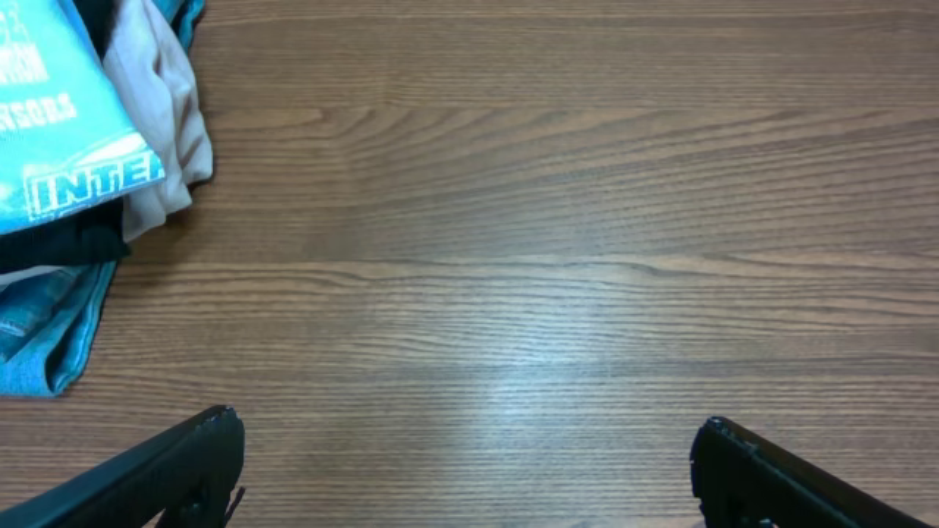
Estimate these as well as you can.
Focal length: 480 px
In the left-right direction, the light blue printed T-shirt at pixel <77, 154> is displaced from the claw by 17.2 centimetres to the left.
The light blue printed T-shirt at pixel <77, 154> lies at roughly 20.6 centimetres from the camera.
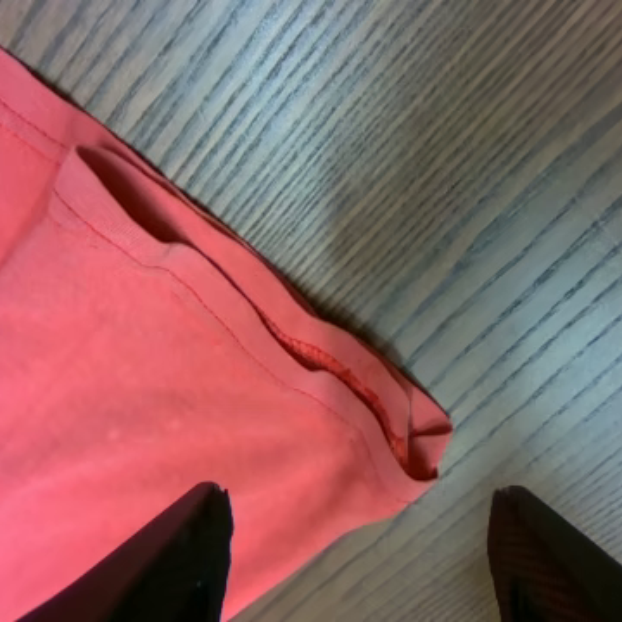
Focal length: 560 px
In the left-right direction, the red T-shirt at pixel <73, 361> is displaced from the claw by 10.2 centimetres to the left.
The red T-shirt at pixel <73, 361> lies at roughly 19.8 centimetres from the camera.
